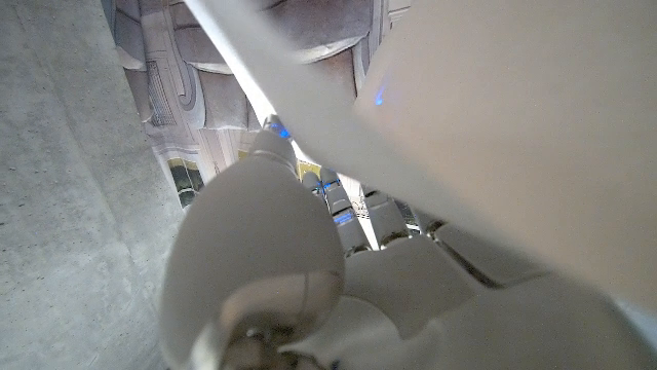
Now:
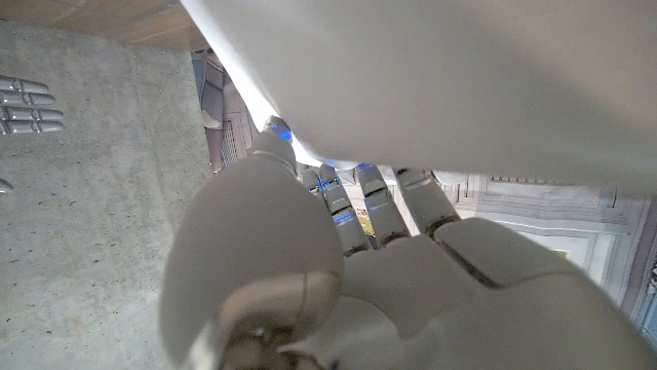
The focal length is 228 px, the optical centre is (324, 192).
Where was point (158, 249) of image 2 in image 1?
[85, 209]
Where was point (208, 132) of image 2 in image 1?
[129, 74]
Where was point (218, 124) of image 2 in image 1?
[139, 65]
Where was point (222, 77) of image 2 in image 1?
[137, 5]
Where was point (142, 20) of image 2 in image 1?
out of view
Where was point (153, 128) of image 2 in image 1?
[52, 66]
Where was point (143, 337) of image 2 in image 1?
[81, 300]
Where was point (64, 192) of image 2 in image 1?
out of view
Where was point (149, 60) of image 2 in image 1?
out of view
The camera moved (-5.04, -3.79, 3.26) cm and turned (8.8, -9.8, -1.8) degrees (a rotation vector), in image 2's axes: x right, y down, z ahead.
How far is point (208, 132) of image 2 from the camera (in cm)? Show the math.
Same point in image 1: (129, 74)
Lens distortion: small, but non-square pixels can throw off triangulation
Depth ≈ 87.7 cm
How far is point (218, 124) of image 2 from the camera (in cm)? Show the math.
Same point in image 1: (139, 65)
Lens distortion: small, but non-square pixels can throw off triangulation
Depth ≈ 83.1 cm
